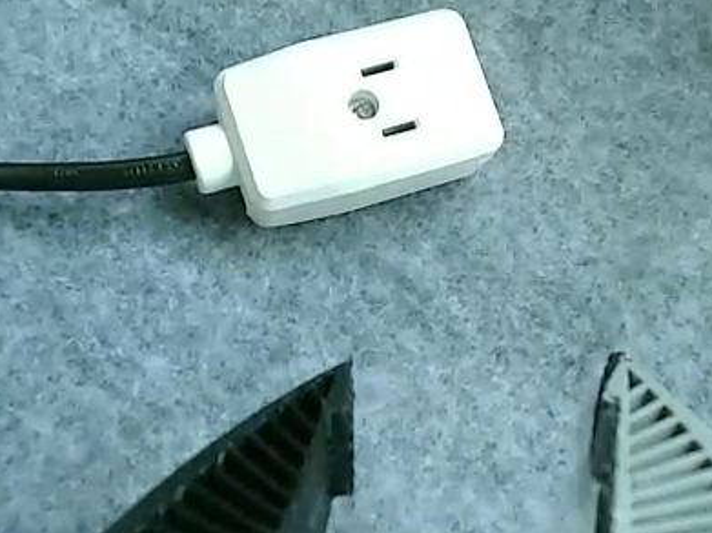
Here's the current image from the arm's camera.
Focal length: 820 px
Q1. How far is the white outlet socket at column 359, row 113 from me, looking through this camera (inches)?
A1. 6.0

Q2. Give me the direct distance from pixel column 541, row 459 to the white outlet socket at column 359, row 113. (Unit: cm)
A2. 7.7

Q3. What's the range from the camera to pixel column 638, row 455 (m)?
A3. 0.101

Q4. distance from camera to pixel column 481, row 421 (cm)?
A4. 16.2

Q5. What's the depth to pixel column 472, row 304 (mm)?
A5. 167

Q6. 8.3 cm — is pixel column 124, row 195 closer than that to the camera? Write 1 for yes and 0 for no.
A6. 0

